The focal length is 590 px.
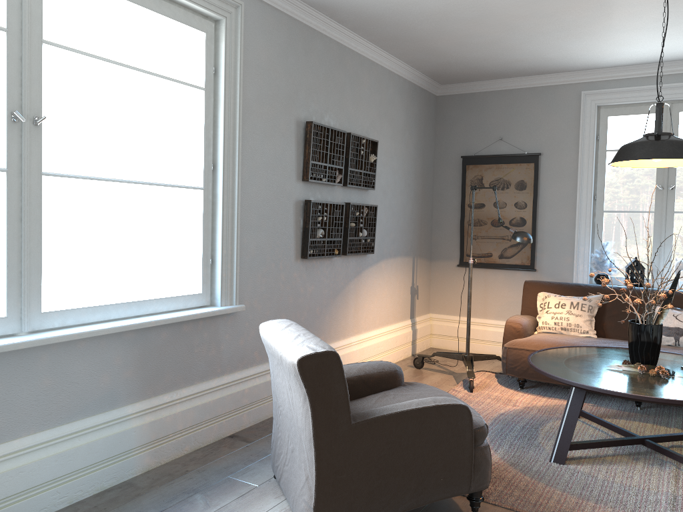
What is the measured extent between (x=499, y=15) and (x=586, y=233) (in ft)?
7.71

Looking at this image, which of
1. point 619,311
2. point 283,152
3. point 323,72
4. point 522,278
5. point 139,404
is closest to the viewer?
point 139,404

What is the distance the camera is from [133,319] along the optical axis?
2930 millimetres

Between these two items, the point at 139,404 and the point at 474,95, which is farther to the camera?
the point at 474,95

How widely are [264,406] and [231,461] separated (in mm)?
680

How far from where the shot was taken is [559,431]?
10.6 ft

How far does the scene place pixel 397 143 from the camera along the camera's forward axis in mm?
5446

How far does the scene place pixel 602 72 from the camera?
534 cm

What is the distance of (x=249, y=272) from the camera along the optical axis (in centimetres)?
369

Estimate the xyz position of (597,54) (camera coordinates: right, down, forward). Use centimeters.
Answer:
(212, -164, 490)

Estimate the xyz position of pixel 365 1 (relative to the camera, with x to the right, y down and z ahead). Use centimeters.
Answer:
(16, -164, 387)

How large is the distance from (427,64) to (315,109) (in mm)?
1605

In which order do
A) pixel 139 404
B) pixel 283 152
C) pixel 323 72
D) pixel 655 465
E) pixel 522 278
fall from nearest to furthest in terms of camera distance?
1. pixel 139 404
2. pixel 655 465
3. pixel 283 152
4. pixel 323 72
5. pixel 522 278

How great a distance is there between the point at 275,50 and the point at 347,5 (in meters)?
0.60

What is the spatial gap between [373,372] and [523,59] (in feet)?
11.1

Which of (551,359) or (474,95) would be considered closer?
(551,359)

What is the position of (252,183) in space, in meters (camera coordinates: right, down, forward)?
(-0.55, -0.43, 3.67)

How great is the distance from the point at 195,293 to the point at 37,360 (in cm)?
99

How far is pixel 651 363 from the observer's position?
335 cm

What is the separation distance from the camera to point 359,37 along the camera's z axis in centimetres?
458

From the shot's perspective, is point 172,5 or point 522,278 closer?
point 172,5

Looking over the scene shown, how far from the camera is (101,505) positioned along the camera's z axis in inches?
103

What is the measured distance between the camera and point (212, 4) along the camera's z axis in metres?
3.28
